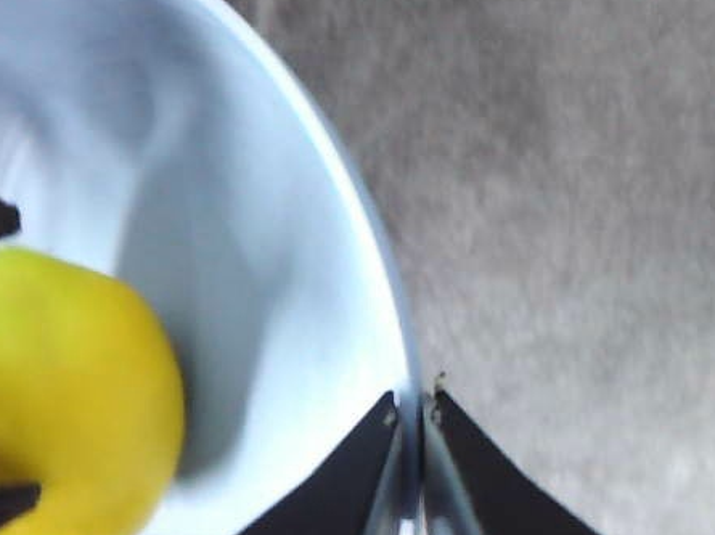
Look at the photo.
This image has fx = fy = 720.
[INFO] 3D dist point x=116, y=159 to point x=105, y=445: 0.074 m
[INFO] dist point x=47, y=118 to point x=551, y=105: 0.148 m
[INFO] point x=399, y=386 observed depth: 0.122 m
